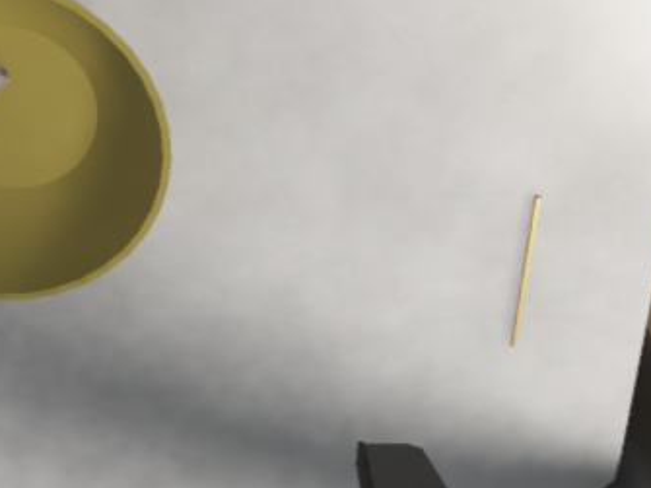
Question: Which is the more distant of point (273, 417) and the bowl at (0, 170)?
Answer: point (273, 417)

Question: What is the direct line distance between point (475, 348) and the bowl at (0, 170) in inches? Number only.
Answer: 8.8

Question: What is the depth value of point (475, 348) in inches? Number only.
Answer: 17.1

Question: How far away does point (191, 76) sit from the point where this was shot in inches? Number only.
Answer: 13.8

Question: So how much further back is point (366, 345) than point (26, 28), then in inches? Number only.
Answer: 3.9

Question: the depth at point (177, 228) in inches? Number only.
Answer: 15.1

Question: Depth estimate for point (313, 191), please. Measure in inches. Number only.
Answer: 15.0

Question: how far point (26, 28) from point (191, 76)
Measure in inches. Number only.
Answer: 2.5

